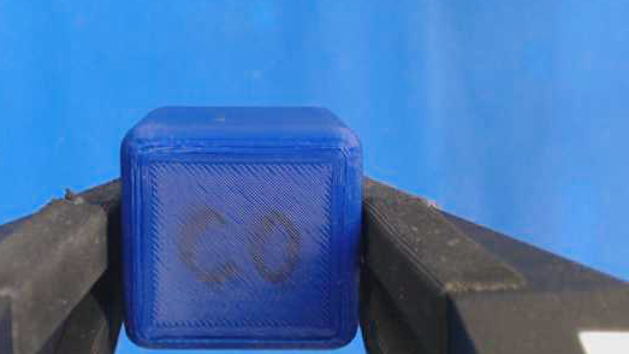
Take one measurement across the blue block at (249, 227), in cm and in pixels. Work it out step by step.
Actual span ≈ 4.1 cm
Edge pixels: (123, 227), (360, 227)
Span in the image = 360 - 123 = 237 px
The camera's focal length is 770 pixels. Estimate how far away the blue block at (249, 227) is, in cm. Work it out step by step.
Distance = focal length · actual span / span in the image = 770 · 4.1 / 237 = 13.3 cm
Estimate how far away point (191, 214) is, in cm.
13.2
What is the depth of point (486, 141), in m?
0.38
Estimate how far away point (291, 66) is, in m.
0.38
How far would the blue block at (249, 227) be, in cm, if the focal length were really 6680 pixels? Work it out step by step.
Distance = focal length · actual span / span in the image = 6680 · 4.1 / 237 = 115.6 cm
